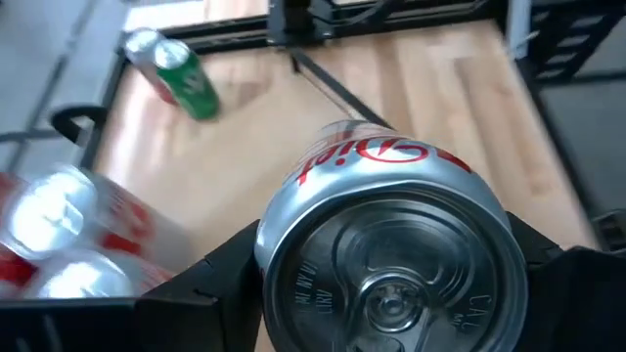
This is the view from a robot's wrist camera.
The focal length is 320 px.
A crop window starts centred on the image; to move it farther from the green can at pixel (177, 62), should it slide left or right?
A. right
B. left
-> A.
Would the green can at pixel (177, 62) need a longer hook than the Diet Coke can at pixel (72, 211) to pull it in to the camera?
A. no
B. yes
-> B.
If the camera were focused on the Diet Coke can at pixel (72, 211), would switching to the green can at pixel (177, 62) mean focusing farther away?
A. yes
B. no
-> A.
Sweeping upward from the bottom border of the picture, would the green can at pixel (177, 62) be reached before the Diet Coke can at pixel (72, 211)?
A. yes
B. no
-> B.
